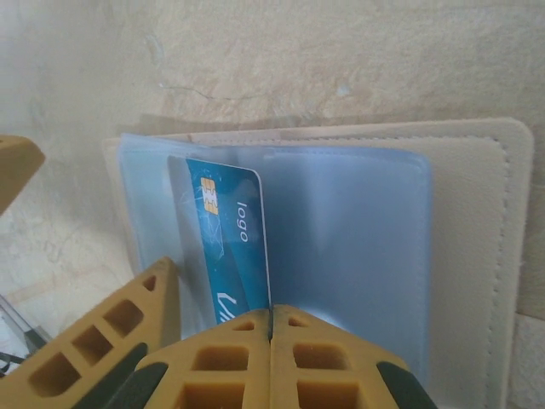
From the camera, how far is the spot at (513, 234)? 69 mm.
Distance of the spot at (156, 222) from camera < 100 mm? No.
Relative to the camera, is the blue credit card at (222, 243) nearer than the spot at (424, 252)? No.
